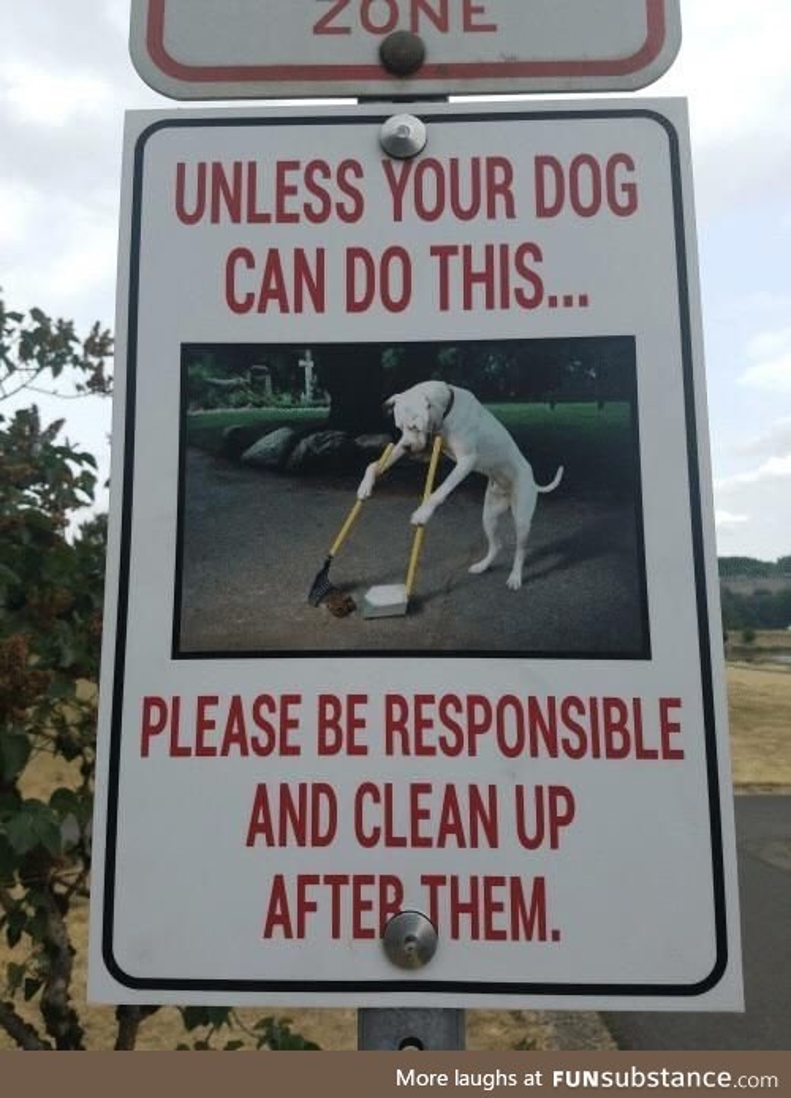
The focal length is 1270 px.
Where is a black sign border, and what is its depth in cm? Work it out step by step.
Pixel: (696, 560)
Endpoints: (412, 991), (418, 111)
Apparent size = √((418 − 412)² + (991 − 111)²) = 880 px
Real size ≈ 43.2 cm
Depth = focal length × real size / apparent size = 1270 × 43.2 / 880 = 62.3 cm
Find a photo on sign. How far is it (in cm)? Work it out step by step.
Pixel: (472, 537)
Endpoints: (182, 499), (638, 499)
Apparent size = 638 − 182 = 456 px
Real size ≈ 23.8 cm
Depth = focal length × real size / apparent size = 1270 × 23.8 / 456 = 66.3 cm
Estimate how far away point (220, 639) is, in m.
0.65
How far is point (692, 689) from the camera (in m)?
0.64
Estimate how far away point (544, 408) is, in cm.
66.6
